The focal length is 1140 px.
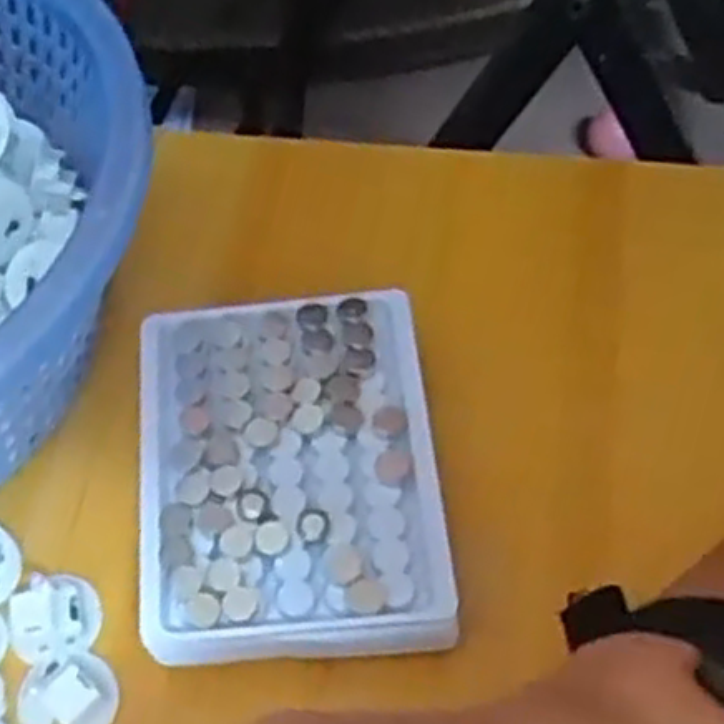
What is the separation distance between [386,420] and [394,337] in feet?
0.123

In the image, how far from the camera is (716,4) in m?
1.208

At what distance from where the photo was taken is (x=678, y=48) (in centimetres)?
124.0

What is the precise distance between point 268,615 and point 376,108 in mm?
1056

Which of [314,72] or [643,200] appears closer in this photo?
[643,200]

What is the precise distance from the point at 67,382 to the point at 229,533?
3.49 inches

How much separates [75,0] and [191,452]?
0.558 feet

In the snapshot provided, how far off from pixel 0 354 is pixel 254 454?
0.331 feet

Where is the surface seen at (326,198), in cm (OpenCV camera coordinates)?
(-1.6, -6.8, 48.4)

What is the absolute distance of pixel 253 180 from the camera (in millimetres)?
480

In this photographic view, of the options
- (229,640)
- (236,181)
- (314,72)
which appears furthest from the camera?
(314,72)

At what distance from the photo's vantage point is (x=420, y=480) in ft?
1.236

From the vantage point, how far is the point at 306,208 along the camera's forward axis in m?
0.483

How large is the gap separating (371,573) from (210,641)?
2.17 inches

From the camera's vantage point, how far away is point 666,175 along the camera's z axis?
501mm

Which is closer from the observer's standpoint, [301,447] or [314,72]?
[301,447]

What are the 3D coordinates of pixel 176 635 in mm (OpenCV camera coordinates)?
(-58, 85, 344)

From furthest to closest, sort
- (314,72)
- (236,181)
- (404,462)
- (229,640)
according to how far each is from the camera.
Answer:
1. (314,72)
2. (236,181)
3. (404,462)
4. (229,640)

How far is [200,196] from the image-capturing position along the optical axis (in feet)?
1.577

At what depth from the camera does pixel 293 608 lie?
0.352 meters

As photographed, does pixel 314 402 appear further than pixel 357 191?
No

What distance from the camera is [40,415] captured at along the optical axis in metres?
0.391

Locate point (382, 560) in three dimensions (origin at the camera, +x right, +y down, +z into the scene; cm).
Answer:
(0.6, 6.3, 36.1)
